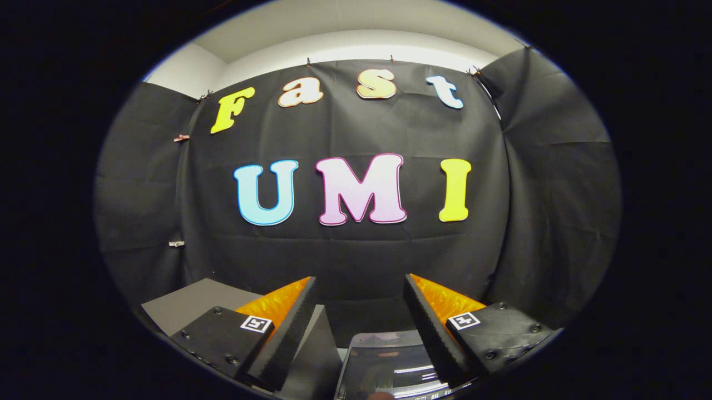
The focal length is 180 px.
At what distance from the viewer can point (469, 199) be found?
0.78 meters

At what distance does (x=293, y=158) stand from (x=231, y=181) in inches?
14.38

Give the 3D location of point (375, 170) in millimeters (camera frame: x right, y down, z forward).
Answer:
(65, -179, 764)

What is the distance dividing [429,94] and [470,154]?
43.2 centimetres

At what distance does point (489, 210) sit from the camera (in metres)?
0.78

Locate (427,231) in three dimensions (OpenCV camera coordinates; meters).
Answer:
(0.301, 0.127, 0.776)

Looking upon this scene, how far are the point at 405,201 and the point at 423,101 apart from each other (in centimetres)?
61.2

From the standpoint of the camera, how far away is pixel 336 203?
772 mm

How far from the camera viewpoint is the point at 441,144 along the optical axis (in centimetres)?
76.4

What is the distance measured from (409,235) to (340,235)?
0.30 metres

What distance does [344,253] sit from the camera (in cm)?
77.7

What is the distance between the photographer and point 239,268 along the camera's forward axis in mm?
769

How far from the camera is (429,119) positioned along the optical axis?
2.484 feet

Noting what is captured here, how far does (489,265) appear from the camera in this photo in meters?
0.78
